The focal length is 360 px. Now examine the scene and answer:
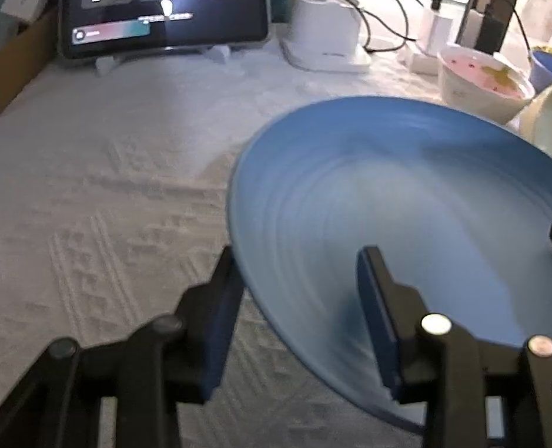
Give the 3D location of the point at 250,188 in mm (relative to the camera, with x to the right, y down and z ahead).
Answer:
(-10, -13, 136)

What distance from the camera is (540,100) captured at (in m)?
0.218

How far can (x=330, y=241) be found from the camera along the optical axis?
141 mm

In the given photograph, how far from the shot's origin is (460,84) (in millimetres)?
293

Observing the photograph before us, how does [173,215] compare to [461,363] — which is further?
[173,215]

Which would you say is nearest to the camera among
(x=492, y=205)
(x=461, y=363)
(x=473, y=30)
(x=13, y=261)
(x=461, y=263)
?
(x=461, y=363)

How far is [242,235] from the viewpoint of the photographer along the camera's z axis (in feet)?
0.384

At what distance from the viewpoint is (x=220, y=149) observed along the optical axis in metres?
0.270

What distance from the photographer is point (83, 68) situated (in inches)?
13.02

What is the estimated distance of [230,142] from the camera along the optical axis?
277 millimetres

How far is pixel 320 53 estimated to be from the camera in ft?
1.255

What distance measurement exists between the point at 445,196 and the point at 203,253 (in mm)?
138

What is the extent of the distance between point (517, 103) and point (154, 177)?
1.083 ft

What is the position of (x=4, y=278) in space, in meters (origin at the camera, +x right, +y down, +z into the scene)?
(-0.167, 0.041, 0.176)

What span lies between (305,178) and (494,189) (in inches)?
4.15

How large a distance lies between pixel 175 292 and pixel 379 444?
0.434ft

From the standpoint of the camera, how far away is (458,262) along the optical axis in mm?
144

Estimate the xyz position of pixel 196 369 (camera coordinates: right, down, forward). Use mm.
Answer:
(-18, 33, 76)

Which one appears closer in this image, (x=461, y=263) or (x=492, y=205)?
(x=461, y=263)

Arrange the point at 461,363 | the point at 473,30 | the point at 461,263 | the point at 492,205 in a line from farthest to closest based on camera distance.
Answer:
the point at 473,30
the point at 492,205
the point at 461,263
the point at 461,363

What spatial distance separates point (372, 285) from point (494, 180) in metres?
0.124

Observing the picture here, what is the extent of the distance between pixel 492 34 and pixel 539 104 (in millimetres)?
233
